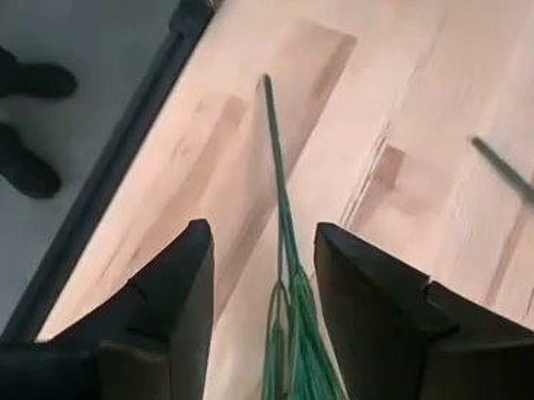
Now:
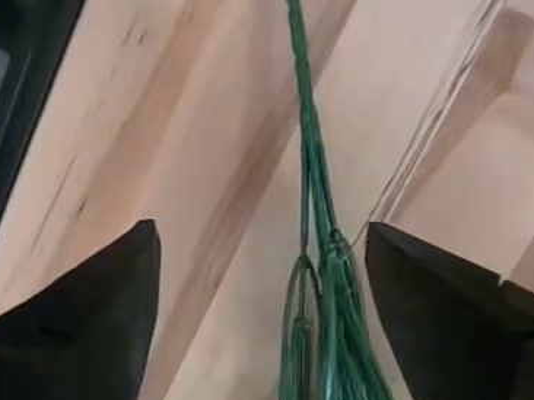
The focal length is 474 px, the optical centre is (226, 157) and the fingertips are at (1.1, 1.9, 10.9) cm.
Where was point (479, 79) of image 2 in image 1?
[376, 183]
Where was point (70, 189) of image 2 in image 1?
[128, 243]
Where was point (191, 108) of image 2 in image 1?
[212, 193]
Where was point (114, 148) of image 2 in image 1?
[162, 216]
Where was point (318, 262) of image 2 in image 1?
[288, 284]
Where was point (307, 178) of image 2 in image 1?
[281, 233]
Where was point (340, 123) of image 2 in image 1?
[301, 204]
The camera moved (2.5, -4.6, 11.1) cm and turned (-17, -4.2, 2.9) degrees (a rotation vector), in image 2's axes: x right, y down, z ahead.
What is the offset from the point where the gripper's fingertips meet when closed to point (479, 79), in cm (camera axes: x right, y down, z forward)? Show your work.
In image 1: (376, 183)
Lens distortion: small
Without the rotation = (376, 183) rotated by (17, 4.2, -2.9) degrees = (418, 30)
Shift in x = 418 - 479 = -61 px
Pixels from centre = 418 - 226 = 192 px
Depth = (focal length * move right - pixels from centre * move ahead) / shift = (474 * 2.5 - 192 * 11.1) / (-61) = (1185 - 2131.2) / (-61) = -946.2 / (-61) = 15.5 cm
Right of the camera = (x - centre x) * depth / focal length = (479 - 226) * 15.5 / 474 = 8.3 cm
Down from the camera = (y - centre y) * depth / focal length = (79 - 157) * 15.5 / 474 = -2.6 cm
Offset = (right, down, depth) - fingertips = (8.3, -2.6, 15.5) - (1.1, 1.9, 10.9) = (7.2, -4.5, 4.6) cm
If I closed now, would that point be between the fingertips? no
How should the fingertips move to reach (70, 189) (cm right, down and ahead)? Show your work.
In image 1: (128, 243)
Lens distortion: small
Without the rotation = (128, 243) rotated by (17, 4.2, -2.9) degrees = (166, 105)
Shift in x = 166 - 70 = 96 px
Pixels from centre = 166 - 226 = -60 px
Depth = (focal length * move right - pixels from centre * move ahead) / shift = (474 * 2.5 - (-60) * 11.1) / 96 = (1185 - (-666)) / 96 = 1851 / 96 = 19.3 cm
Right of the camera = (x - centre x) * depth / focal length = (70 - 226) * 19.3 / 474 = -6.4 cm
Down from the camera = (y - centre y) * depth / focal length = (189 - 157) * 19.3 / 474 = 1.3 cm
Offset = (right, down, depth) - fingertips = (-6.4, 1.3, 19.3) - (1.1, 1.9, 10.9) = (-7.5, -0.6, 8.4) cm
If I closed now, would that point be between the fingertips? no
